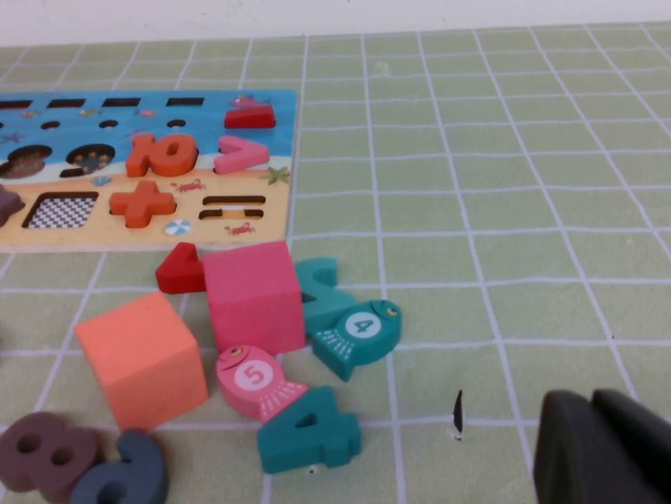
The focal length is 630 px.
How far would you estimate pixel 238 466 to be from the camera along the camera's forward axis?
240 millimetres

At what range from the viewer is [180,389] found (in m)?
0.249

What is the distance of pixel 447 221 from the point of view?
14.14 inches

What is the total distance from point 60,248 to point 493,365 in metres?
0.231

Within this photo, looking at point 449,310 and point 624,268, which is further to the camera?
point 624,268

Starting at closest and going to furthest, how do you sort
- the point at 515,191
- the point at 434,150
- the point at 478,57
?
the point at 515,191 < the point at 434,150 < the point at 478,57

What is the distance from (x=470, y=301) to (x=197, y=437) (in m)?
0.143

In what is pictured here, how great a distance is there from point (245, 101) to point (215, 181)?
105 mm

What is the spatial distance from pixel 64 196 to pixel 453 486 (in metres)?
0.274

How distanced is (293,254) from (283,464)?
13.0 centimetres

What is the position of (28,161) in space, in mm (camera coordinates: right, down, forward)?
(-191, -63, 410)

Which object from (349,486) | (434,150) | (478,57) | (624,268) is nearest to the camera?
(349,486)

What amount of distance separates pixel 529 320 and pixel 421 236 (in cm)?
7.8

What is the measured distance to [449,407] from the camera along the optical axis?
260 mm

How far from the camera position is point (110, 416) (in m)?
0.259

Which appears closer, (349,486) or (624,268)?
(349,486)

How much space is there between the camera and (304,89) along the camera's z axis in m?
0.497

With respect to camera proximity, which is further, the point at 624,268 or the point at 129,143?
the point at 129,143

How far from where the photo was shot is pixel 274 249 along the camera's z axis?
0.918ft

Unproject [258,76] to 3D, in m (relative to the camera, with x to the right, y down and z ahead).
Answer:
(-0.056, -0.150, 0.518)

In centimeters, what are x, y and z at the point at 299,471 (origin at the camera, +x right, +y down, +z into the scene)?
(-1.0, 7.9, 23.7)

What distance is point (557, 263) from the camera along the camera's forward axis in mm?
331

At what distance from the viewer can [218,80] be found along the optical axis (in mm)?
513
